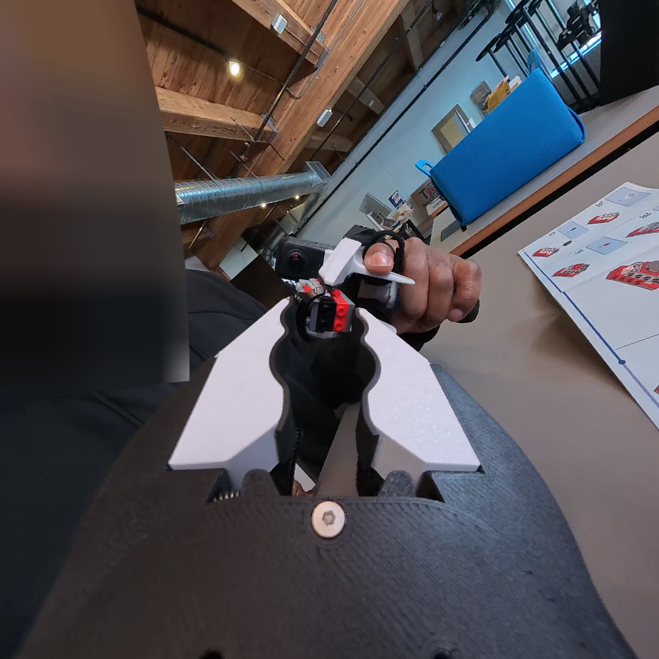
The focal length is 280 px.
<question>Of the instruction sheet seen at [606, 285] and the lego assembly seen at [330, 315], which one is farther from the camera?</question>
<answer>instruction sheet</answer>
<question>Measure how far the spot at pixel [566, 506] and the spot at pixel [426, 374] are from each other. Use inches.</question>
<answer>5.0</answer>
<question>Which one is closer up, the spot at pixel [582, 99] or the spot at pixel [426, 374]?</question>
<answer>spot at pixel [426, 374]</answer>
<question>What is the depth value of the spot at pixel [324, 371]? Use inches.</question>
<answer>16.7</answer>
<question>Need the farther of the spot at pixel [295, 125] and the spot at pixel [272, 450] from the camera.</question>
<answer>spot at pixel [295, 125]</answer>
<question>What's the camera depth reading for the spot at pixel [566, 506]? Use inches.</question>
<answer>5.5</answer>
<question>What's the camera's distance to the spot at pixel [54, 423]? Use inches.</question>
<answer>8.4</answer>
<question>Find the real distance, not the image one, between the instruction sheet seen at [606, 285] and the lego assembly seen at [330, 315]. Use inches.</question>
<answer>8.5</answer>
